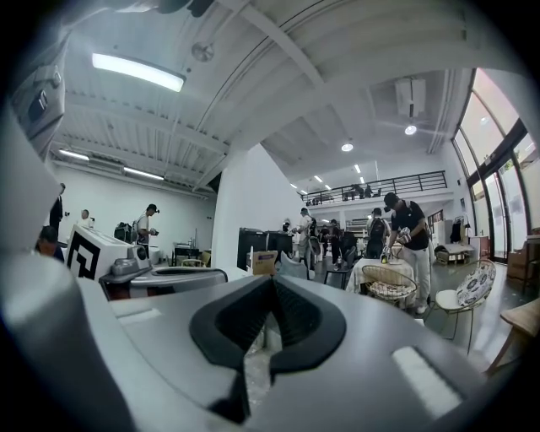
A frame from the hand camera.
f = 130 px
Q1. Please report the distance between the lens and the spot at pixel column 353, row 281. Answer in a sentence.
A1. The distance from the camera to the spot at pixel column 353, row 281 is 45.7 inches.

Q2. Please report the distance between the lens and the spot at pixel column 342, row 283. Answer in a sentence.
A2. The distance from the camera to the spot at pixel column 342, row 283 is 84.0 inches.

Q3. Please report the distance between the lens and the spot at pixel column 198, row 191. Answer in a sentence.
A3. The distance from the camera to the spot at pixel column 198, row 191 is 170.3 inches.

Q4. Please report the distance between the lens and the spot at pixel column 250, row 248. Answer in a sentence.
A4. The distance from the camera to the spot at pixel column 250, row 248 is 82.1 inches.

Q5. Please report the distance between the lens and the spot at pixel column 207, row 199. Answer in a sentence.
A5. The distance from the camera to the spot at pixel column 207, row 199 is 187.7 inches.

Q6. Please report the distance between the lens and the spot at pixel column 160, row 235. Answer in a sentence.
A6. The distance from the camera to the spot at pixel column 160, row 235 is 137.6 inches.

